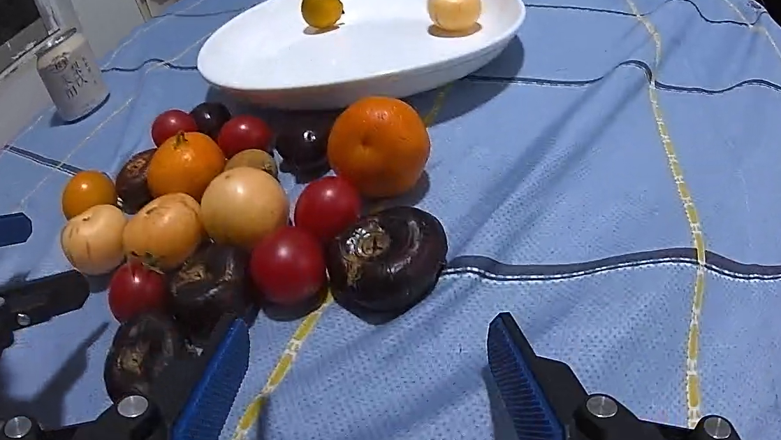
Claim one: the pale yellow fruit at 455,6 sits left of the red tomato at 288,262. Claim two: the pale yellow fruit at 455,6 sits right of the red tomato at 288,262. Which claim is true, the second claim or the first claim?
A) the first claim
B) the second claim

B) the second claim

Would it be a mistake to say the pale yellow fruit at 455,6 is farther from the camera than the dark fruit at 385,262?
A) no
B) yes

A) no

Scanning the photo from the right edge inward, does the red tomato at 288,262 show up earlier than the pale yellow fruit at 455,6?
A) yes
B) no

B) no

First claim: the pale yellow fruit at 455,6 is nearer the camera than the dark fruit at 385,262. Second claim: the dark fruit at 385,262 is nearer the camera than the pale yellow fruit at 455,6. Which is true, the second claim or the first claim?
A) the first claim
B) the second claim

B) the second claim

